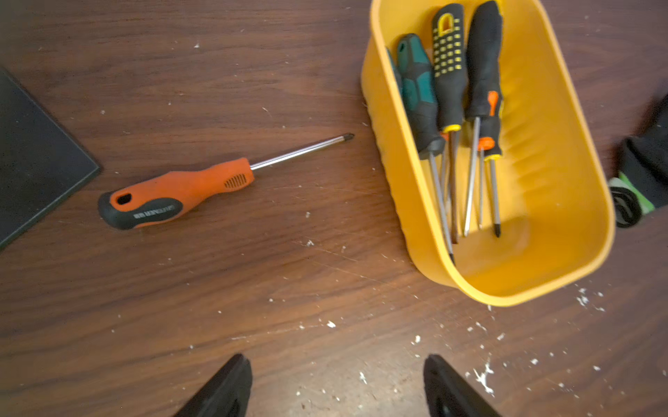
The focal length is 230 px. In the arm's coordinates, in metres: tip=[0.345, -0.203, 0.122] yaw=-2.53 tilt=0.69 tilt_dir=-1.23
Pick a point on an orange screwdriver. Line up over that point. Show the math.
Orange screwdriver: at (181, 191)
Going straight down, the gripper lands at: (308, 314)
Error right in the picture ≈ -0.093 m
Error up in the picture ≈ 0.086 m
Picture right, in the arm's axes = (cos(yaw), sin(yaw)) = (cos(-2.53), sin(-2.53)) = (-0.819, -0.574)
Picture up, in the arm's axes = (-sin(yaw), cos(yaw)) = (0.574, -0.819)
Move = error right × picture right + error up × picture up = -0.093 × (-0.819, -0.574) + 0.086 × (0.574, -0.819) = (0.126, -0.017) m
Target = tip + move = (0.345, -0.203) + (0.126, -0.017) = (0.471, -0.220) m
Length of the move = √(0.126² + (-0.017)²) = 0.127 m
Lined up to begin with (within 0.02 m)? 0.127 ≥ 0.02, so no
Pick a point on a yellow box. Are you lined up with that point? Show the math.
Yellow box: at (406, 177)
Going straight down, the gripper lands at: (308, 314)
Error right in the picture ≈ 0.066 m
Error up in the picture ≈ 0.096 m
Picture right, in the arm's axes = (cos(yaw), sin(yaw)) = (cos(-2.53), sin(-2.53)) = (-0.819, -0.574)
Picture up, in the arm's axes = (-sin(yaw), cos(yaw)) = (0.574, -0.819)
Move = error right × picture right + error up × picture up = 0.066 × (-0.819, -0.574) + 0.096 × (0.574, -0.819) = (0.001, -0.117) m
Target = tip + move = (0.345, -0.203) + (0.001, -0.117) = (0.346, -0.320) m
Length of the move = √(0.001² + (-0.117)²) = 0.117 m
Lined up (within 0.02 m)? 0.117 ≥ 0.02, so no
